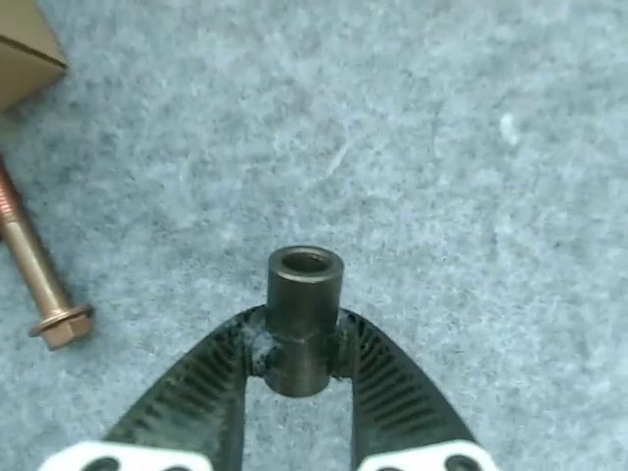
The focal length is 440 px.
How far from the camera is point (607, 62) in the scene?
13.2 cm

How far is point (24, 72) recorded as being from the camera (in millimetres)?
139

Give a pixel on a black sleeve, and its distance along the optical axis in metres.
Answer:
(305, 286), 0.098 metres

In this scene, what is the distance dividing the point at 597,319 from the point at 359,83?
0.347 feet

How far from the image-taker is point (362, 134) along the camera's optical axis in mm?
142

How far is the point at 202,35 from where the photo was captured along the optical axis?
14.4 cm

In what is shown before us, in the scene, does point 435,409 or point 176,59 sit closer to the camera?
point 435,409

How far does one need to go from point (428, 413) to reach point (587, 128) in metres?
0.103

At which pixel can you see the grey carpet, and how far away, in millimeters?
(471, 148), 139 millimeters

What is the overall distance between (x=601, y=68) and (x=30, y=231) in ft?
0.626

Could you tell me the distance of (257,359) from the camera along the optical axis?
10.3 centimetres

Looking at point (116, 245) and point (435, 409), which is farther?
point (116, 245)

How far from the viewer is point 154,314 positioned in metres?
0.156

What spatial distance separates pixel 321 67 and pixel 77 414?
152 millimetres

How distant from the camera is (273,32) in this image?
14.2 cm

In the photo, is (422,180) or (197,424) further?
(422,180)

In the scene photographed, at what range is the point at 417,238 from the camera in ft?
0.470

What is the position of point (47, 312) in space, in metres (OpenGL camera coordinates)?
(-0.093, -0.026, -0.148)

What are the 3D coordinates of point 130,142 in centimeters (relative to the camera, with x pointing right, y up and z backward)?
(-6.6, 3.2, -15.1)
